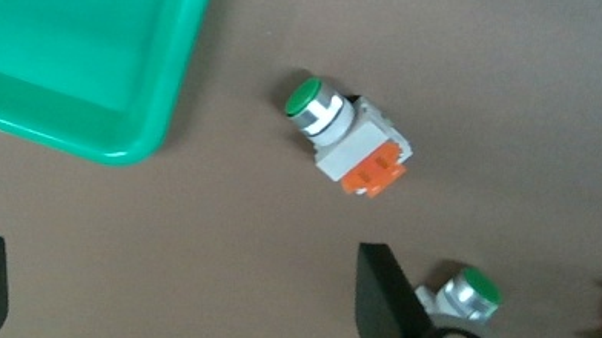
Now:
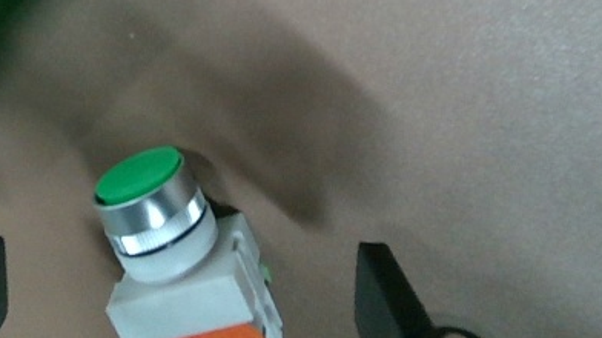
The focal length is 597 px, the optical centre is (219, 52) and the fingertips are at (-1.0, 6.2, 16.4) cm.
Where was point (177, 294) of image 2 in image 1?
[347, 143]
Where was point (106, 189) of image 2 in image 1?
[290, 109]
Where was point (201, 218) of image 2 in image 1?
[343, 104]
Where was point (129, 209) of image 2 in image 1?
[305, 113]
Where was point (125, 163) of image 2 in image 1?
[294, 94]
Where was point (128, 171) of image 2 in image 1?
[297, 97]
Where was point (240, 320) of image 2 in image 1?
[383, 141]
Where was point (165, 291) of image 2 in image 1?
[340, 144]
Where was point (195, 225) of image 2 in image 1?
[341, 108]
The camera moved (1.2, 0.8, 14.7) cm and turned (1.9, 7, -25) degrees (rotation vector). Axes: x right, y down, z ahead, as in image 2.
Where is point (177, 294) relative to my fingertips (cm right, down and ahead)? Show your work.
In image 1: (347, 143)
Lens distortion: small
With the camera's turn undone = (347, 143) rotated by (-1.9, -7, 25) degrees = (221, 191)
Disparity in y = 191 − 294 = -103 px
Pixels from centre = 191 − 52 = 139 px
Depth = (focal length × move down − pixels from centre × move ahead) / disparity = (597 × 0.8 − 139 × 14.7) / (-103) = (477.6 − 2043.3) / (-103) = -1565.7 / (-103) = 15.2 cm
Right of the camera = (x − centre x) × depth / focal length = (177 − 219) × 15.2 / 597 = -1.1 cm
Down from the camera = (y − centre y) × depth / focal length = (294 − 52) × 15.2 / 597 = 6.2 cm
Offset = (right, down, depth) − fingertips = (-1.1, 6.2, 15.2) − (-1.0, 6.2, 16.4) = (-0.1, 0.0, -1.2) cm
Between the fingers? yes
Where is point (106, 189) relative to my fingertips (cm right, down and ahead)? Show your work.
In image 1: (290, 109)
Lens distortion: small
With the camera's turn undone = (290, 109) rotated by (-1.9, -7, 25) degrees = (184, 137)
Disparity in x = 184 − 106 = 78 px
Pixels from centre = 184 − 219 = -35 px
Depth = (focal length × move right − pixels from centre × move ahead) / disparity = (597 × 1.2 − (-35) × 14.7) / 78 = (716.4 − (-514.5)) / 78 = 1230.9 / 78 = 15.8 cm
Right of the camera = (x − centre x) × depth / focal length = (106 − 219) × 15.8 / 597 = -3.0 cm
Down from the camera = (y − centre y) × depth / focal length = (189 − 52) × 15.8 / 597 = 3.6 cm
Offset = (right, down, depth) − fingertips = (-3.0, 3.6, 15.8) − (-1.0, 6.2, 16.4) = (-2.0, -2.6, -0.6) cm
Between the fingers? no
